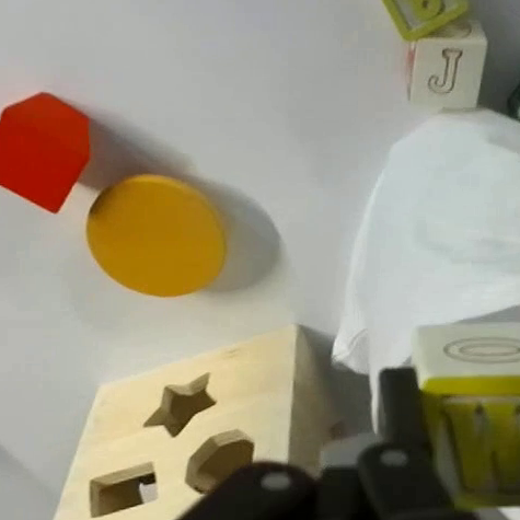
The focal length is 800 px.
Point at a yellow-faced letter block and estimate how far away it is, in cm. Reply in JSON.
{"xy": [499, 440], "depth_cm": 15.7}
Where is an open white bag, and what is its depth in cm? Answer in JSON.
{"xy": [472, 211], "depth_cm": 30.2}
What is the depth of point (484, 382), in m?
0.15
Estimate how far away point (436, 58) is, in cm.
34.1
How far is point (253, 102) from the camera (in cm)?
38.8
